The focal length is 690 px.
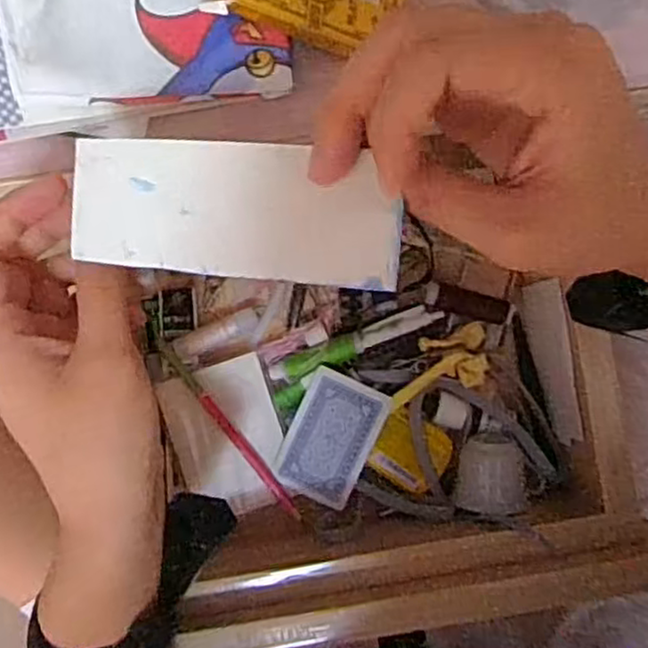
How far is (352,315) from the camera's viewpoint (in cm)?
48.9

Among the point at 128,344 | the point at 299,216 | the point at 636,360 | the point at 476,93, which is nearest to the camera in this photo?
the point at 476,93

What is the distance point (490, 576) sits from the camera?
17.88 inches

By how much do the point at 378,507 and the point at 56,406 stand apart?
0.27 metres

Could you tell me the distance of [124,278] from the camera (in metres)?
0.27

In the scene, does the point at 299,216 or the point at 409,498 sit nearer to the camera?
the point at 299,216

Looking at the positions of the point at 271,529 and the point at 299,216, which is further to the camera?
the point at 271,529

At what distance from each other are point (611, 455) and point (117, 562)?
29.5 cm

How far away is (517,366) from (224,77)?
282 mm

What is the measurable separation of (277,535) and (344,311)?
6.30 inches

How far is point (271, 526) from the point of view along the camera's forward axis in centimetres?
46.2

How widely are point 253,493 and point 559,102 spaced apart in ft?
1.10

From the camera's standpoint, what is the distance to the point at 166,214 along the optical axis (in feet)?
0.85

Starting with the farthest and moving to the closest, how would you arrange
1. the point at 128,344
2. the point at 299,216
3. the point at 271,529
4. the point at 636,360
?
the point at 636,360 → the point at 271,529 → the point at 128,344 → the point at 299,216

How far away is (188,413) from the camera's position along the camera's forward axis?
49.3 cm

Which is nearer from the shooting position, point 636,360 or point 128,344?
point 128,344

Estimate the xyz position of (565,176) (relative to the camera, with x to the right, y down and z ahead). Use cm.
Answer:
(7.5, -4.6, 21.6)

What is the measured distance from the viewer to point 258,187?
0.805ft

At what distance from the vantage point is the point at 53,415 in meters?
0.27

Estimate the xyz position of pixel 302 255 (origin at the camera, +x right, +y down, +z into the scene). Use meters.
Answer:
(-0.008, -0.024, 0.247)

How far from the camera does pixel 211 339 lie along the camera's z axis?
1.583ft

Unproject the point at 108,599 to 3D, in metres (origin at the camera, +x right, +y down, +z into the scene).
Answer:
(-0.088, 0.113, 0.282)

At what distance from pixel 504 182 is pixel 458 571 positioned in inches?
12.47
